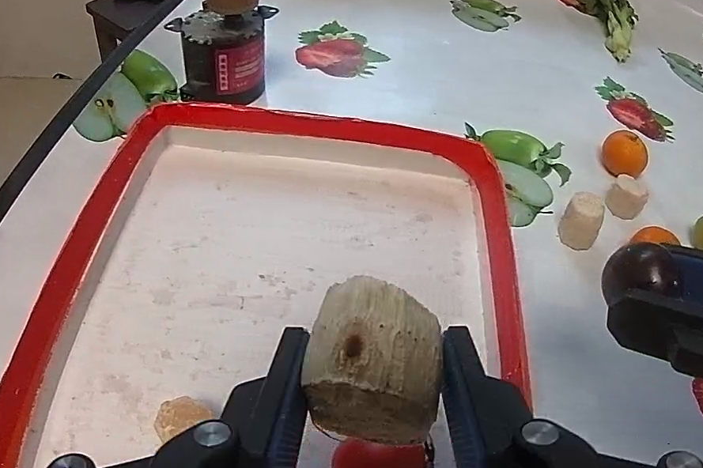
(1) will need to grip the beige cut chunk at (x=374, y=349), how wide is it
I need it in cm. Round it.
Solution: 3
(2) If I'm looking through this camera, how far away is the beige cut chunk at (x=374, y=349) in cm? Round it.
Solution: 10
